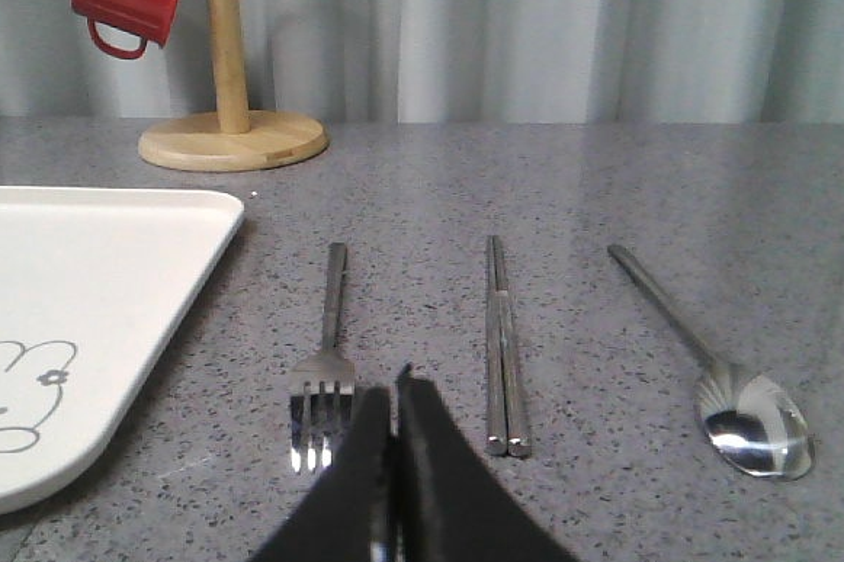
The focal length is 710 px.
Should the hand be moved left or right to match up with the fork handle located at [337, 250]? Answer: I'd say left.
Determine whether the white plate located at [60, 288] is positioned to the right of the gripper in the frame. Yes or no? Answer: No.
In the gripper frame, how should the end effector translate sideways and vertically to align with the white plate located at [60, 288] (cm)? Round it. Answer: You'd move 17 centimeters left and 8 centimeters down.
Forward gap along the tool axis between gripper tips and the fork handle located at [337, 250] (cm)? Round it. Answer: Approximately 27 centimeters.
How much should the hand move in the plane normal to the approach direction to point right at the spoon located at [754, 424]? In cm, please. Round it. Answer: You'd move 12 centimeters right and 8 centimeters down.
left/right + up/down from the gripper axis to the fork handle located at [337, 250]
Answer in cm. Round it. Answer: It's 3 centimeters left and 7 centimeters down.
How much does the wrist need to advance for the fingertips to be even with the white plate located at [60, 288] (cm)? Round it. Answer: 23 centimeters forward.
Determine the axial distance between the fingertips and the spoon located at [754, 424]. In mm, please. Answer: 115 millimeters more.
